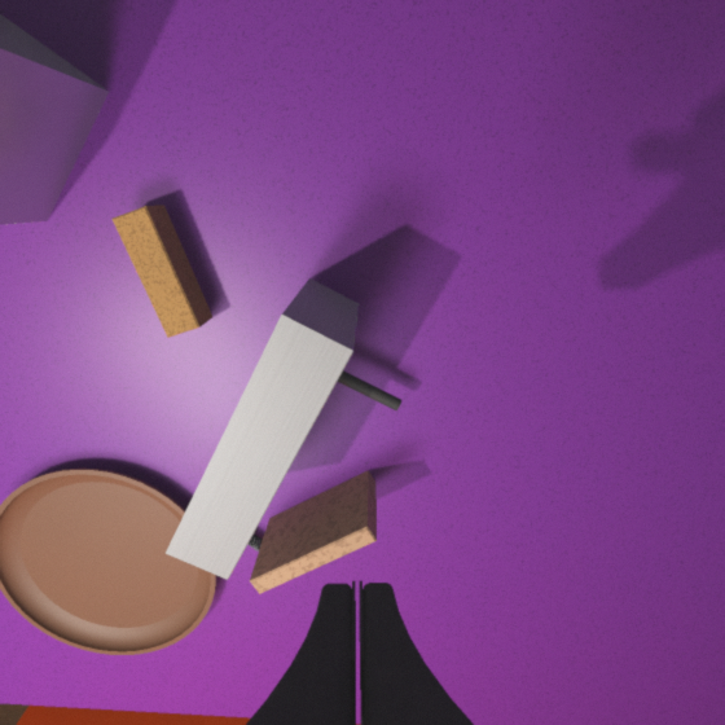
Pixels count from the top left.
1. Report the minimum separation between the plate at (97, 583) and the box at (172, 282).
9cm.
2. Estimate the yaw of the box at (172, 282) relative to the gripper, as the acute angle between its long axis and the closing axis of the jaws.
72 deg.
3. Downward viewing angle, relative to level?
71 deg.
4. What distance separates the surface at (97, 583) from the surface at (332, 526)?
18cm.
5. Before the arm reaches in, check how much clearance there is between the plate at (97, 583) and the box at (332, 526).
4cm.
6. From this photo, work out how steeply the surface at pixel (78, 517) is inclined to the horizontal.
0 deg.
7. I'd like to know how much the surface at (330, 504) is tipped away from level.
90 deg.
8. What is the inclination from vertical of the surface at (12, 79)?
0 deg.
